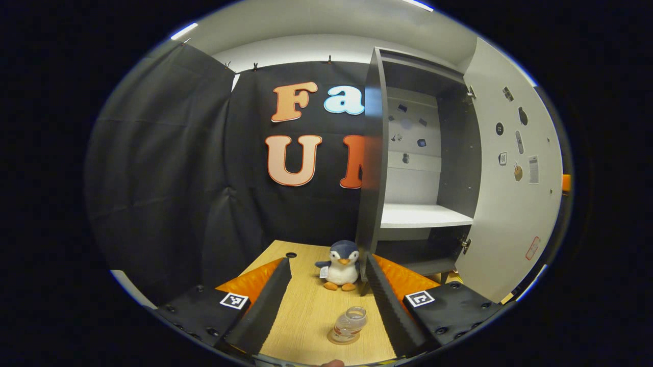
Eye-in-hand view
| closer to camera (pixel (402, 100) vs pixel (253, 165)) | pixel (402, 100) |
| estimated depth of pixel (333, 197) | 852 millimeters |
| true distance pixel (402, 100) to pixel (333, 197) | 669 millimeters |
